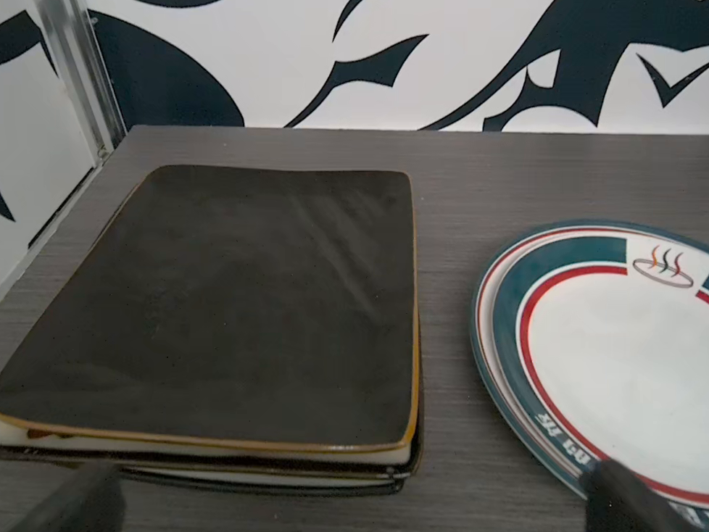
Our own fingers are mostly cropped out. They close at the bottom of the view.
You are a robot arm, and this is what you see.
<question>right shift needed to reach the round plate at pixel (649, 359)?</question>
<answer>Yes.</answer>
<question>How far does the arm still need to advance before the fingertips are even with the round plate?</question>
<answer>15.6 cm.</answer>
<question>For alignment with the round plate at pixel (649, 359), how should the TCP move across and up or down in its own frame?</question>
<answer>Right by 18.1 cm, down by 11.1 cm.</answer>
